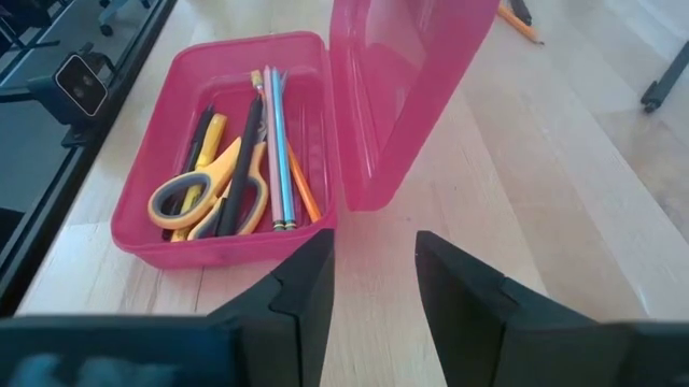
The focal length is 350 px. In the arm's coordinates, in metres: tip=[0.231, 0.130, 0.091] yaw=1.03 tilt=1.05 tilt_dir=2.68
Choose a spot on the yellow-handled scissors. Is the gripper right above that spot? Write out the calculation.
Yellow-handled scissors: at (212, 190)
Going straight down, the gripper lands at: (386, 348)
Error right in the picture ≈ -0.114 m
Error up in the picture ≈ 0.102 m
Picture right, in the arm's axes = (cos(yaw), sin(yaw)) = (cos(1.03), sin(1.03)) = (0.515, 0.857)
Picture up, in the arm's axes = (-sin(yaw), cos(yaw)) = (-0.857, 0.515)
Move = error right × picture right + error up × picture up = -0.114 × (0.515, 0.857) + 0.102 × (-0.857, 0.515) = (-0.146, -0.045) m
Target = tip + move = (0.231, 0.130) + (-0.146, -0.045) = (0.085, 0.085) m
Length of the move = √((-0.146)² + (-0.045)²) = 0.153 m
Lined up (within 0.02 m)? 0.153 ≥ 0.02, so no
